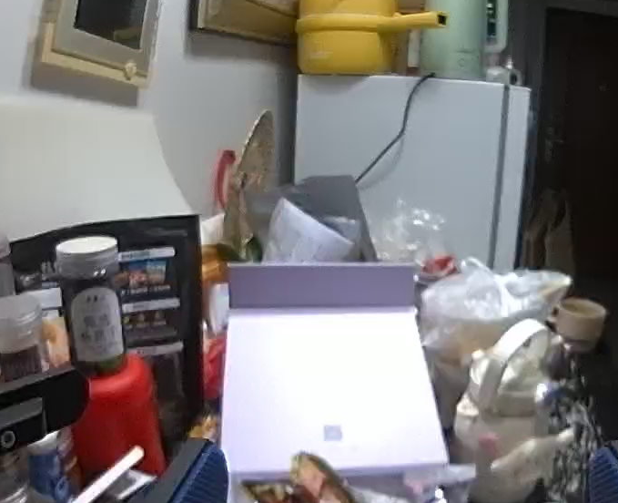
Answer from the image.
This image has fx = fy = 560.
Quick one: depth of the spot at x=340, y=84?
A. 14.3 cm
B. 59.3 cm
C. 29.1 cm
D. 120.6 cm
Answer: D.
Is the spot at x=222, y=479 nearer the camera than the spot at x=319, y=0, or is it the reverse?
A. the spot at x=319, y=0
B. the spot at x=222, y=479
Answer: B.
Give the depth of the spot at x=62, y=405 relative to the camera.
A. 9.2 cm
B. 16.0 cm
Answer: B.
Of the spot at x=300, y=408 and the spot at x=253, y=67, which is a longer way from the camera?
A. the spot at x=253, y=67
B. the spot at x=300, y=408
Answer: A.
Measure the straight-line distance from the spot at x=300, y=408 to the spot at x=253, y=67.
A. 13.8 cm
B. 25.4 cm
C. 86.1 cm
D. 46.8 cm
Answer: C.
Distance of the spot at x=54, y=37 from the lens?
A. 105.2 cm
B. 61.6 cm
Answer: B.
Find the distance between the spot at x=319, y=0 and the spot at x=54, y=37.
A. 40.0 cm
B. 67.4 cm
Answer: B.
